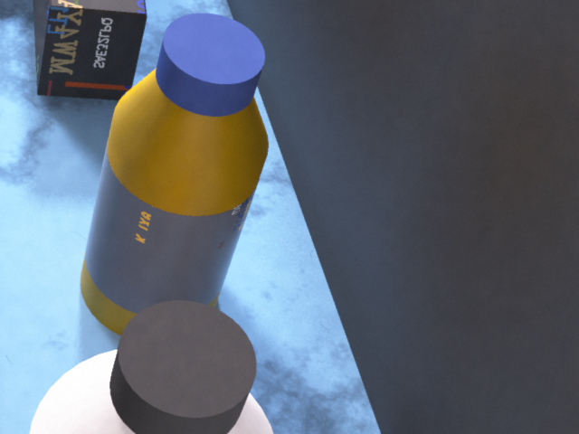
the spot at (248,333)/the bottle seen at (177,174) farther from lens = spot at (248,333)
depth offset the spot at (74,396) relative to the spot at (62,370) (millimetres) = -126
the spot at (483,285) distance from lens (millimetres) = 356
